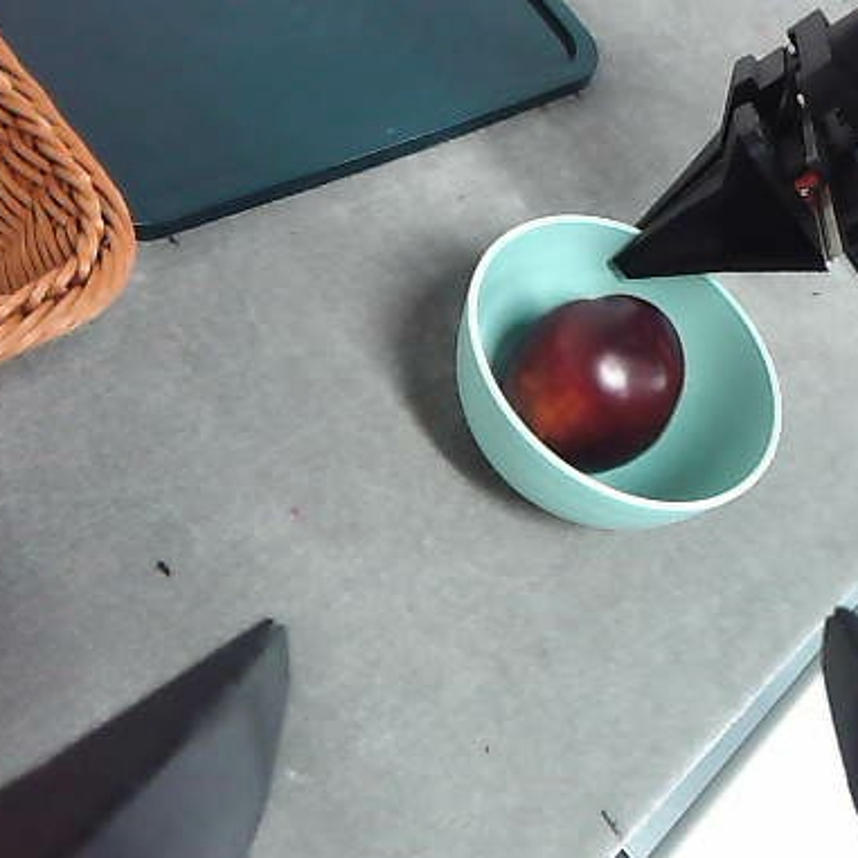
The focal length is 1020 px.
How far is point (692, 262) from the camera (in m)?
0.379
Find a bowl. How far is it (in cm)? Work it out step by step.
Pixel: (715, 451)
Edge pixels: (458, 372), (775, 372)
Size in the image = 775 - 458 = 317 px
Real size ~ 11.6 cm
Distance = focal length * real size / size in the image = 1020 * 11.6 / 317 = 37.3 cm
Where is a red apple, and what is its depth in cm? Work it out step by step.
Pixel: (595, 372)
Edge pixels: (544, 319), (658, 433)
Size in the image = sqrt((658 - 544)**2 + (433 - 319)**2) = 161 px
Real size ~ 5.7 cm
Distance = focal length * real size / size in the image = 1020 * 5.7 / 161 = 36.1 cm
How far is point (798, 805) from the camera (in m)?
0.358
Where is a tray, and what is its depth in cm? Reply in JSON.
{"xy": [260, 30], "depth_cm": 42.6}
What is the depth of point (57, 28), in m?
0.384
